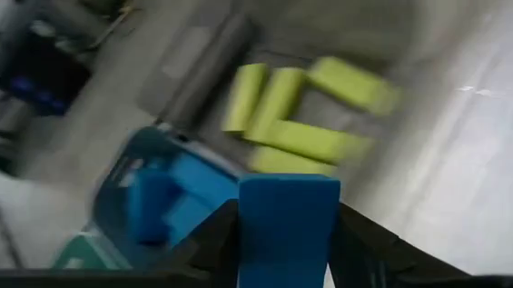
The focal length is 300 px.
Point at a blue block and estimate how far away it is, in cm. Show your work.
Pixel: (287, 203)
Opposite edges: (241, 250), (328, 250)
Span in pixels = 328 - 241 = 87 px
Actual span ≈ 2.7 cm
Distance from the camera = focal length × actual span / span in pixels = 300 × 2.7 / 87 = 9.3 cm
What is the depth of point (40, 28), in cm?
247.4
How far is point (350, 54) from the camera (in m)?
0.252
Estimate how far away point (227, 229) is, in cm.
8.1
